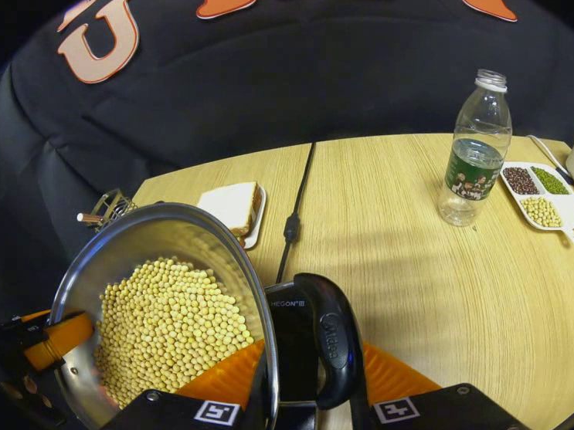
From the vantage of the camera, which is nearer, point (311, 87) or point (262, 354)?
point (262, 354)

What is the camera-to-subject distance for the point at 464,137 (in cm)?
17.3

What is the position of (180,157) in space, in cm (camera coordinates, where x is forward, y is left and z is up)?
(61.0, 27.5, 18.0)

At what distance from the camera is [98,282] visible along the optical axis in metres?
0.218

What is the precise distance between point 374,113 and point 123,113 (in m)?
0.609

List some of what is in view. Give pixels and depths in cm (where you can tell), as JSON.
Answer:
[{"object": "flat glass cooktop", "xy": [293, 336]}, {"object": "round steel pot", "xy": [171, 259], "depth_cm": 22.9}, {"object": "clear plastic bottle", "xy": [476, 152]}, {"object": "divided dish", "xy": [541, 198]}]

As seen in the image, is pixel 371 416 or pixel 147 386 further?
pixel 147 386

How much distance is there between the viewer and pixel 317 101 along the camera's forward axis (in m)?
0.522

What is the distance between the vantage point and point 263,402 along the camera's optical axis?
0.074 meters

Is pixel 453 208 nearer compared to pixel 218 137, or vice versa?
pixel 453 208

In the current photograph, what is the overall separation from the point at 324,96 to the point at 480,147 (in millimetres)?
426

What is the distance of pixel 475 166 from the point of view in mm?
178

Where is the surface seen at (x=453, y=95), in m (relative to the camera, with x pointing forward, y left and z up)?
(0.430, -0.367, 0.331)

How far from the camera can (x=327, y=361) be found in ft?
0.320

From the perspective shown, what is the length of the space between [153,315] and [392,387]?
0.214 meters

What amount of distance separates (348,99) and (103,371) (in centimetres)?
67.7

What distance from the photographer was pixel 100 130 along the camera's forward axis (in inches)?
20.32

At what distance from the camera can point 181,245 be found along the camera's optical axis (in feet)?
0.704
